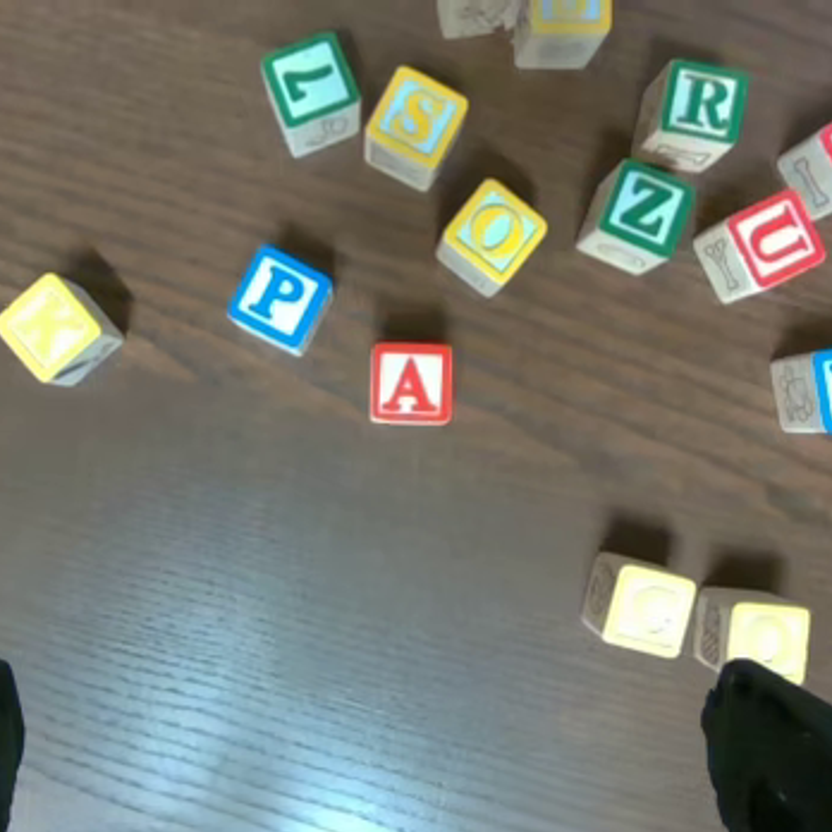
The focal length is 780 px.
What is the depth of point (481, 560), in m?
0.318
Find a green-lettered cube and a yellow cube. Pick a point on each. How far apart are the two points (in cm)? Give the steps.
Green-lettered cube: at (641, 206), depth ≈ 28.8 cm
Yellow cube: at (56, 331), depth ≈ 28.6 cm
Difference in the image plane ≈ 22.2 cm
Depth difference = 28.8 - 28.6 = 0.2 cm
Straight-line distance = sqrt(difference in the image plane^2 + depth difference^2) = sqrt(22.2^2 + 0.2^2) = 22.2 cm
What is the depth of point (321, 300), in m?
0.286
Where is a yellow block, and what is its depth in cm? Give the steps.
Pixel: (651, 596)
Edge pixels: (639, 649), (661, 571)
Apparent span = sqrt((661 - 639)^2 + (649 - 571)^2) = 81 px
Real span ≈ 3.0 cm
Distance from the camera = focal length * real span / apparent span = 780 * 3.0 / 81 = 28.9 cm
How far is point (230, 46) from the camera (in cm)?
31.7
